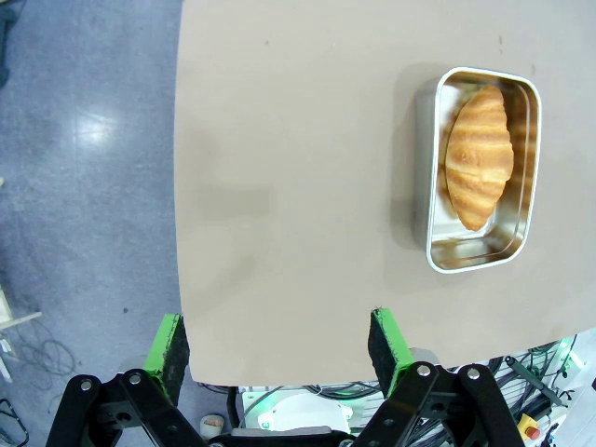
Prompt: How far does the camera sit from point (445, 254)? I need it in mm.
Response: about 332 millimetres

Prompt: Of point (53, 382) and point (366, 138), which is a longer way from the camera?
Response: point (53, 382)

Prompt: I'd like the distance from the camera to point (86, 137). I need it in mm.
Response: about 1057 millimetres

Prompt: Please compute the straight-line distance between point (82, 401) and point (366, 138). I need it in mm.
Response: about 295 millimetres

